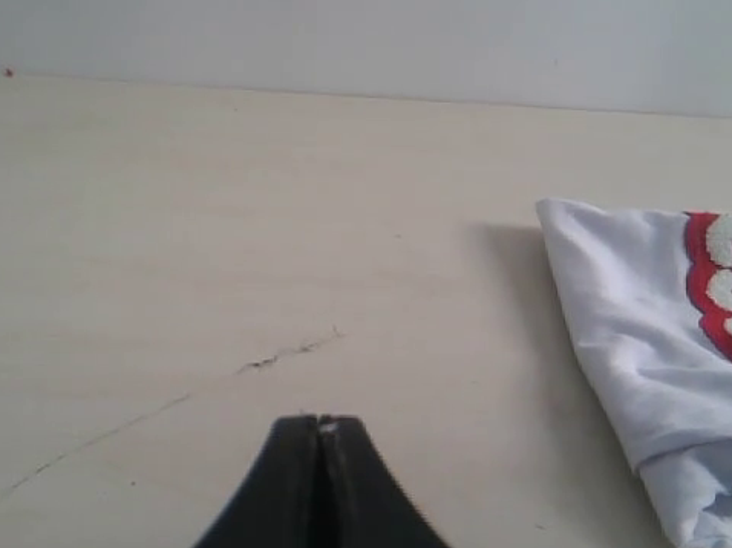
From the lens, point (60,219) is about 47 centimetres away.
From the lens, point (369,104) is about 67 centimetres away.
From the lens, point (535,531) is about 32 centimetres away.
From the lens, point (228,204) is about 51 centimetres away.
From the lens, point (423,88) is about 68 centimetres away.
